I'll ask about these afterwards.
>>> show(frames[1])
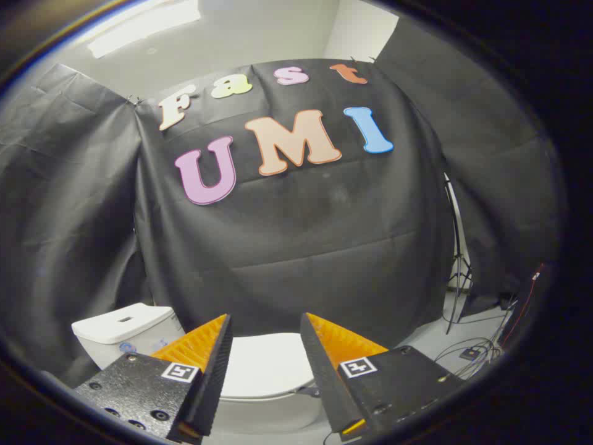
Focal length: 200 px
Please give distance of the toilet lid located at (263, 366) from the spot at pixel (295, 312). 321 millimeters
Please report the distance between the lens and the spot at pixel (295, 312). 671 millimeters
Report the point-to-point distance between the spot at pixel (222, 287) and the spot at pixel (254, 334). 262 millimeters
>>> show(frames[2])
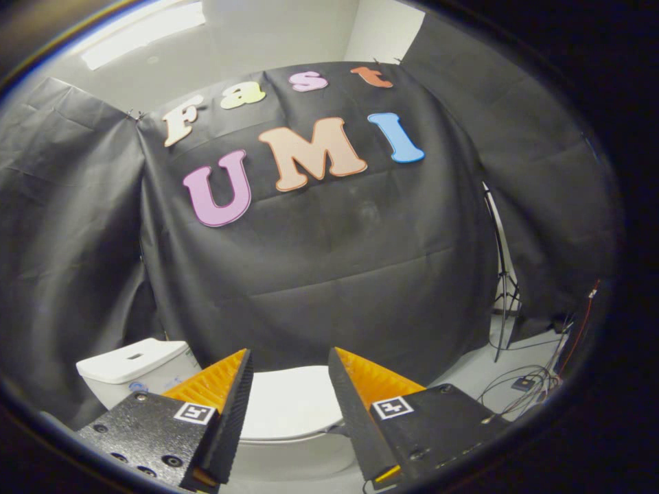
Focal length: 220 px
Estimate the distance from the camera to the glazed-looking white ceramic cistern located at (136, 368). 256 millimeters
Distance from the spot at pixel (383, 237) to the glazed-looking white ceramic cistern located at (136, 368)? 810 millimeters
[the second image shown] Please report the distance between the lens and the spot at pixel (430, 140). 754 millimeters
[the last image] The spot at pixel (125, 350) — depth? 345 millimeters
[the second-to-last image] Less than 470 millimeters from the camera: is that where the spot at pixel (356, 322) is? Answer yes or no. no
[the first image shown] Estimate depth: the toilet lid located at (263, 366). 359 millimeters
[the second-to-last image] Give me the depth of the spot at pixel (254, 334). 666 millimeters
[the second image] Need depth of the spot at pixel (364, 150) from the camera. 760 millimeters
